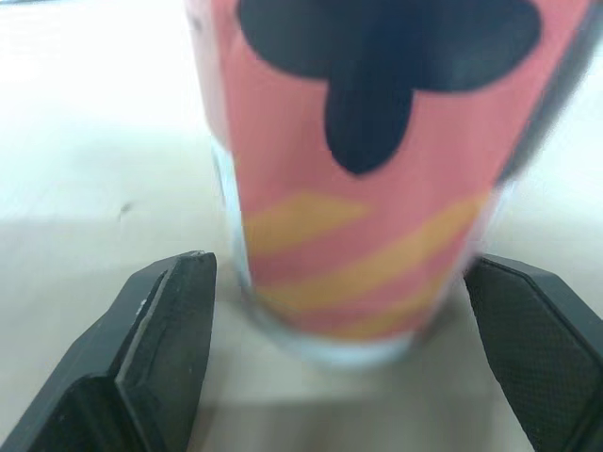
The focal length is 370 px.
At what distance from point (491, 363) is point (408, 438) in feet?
0.082

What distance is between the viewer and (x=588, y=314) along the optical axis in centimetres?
6.4

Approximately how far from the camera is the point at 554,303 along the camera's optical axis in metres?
0.065

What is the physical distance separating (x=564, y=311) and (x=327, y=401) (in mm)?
51

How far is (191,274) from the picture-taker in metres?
0.076

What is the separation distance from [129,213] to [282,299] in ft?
0.221

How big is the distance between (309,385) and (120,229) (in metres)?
0.074

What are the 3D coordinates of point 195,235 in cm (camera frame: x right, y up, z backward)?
(-3.3, -0.3, -11.2)

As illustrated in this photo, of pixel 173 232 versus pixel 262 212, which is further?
pixel 173 232

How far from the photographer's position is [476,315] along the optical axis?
8.8cm

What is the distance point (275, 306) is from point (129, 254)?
0.050 m

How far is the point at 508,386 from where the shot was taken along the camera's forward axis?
7.7 centimetres

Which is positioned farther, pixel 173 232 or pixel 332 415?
pixel 173 232

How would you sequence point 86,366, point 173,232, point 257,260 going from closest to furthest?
point 86,366 → point 257,260 → point 173,232

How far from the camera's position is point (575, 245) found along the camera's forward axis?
0.106 meters

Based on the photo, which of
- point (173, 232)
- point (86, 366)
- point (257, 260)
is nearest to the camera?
point (86, 366)

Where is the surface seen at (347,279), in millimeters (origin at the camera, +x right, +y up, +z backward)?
(8, -9, -66)

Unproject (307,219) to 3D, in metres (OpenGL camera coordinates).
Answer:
(0.001, 0.001, -0.061)

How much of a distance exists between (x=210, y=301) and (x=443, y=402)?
2.27 inches

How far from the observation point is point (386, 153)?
0.054 m

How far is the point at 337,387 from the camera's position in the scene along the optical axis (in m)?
0.084

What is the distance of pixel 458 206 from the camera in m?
0.062
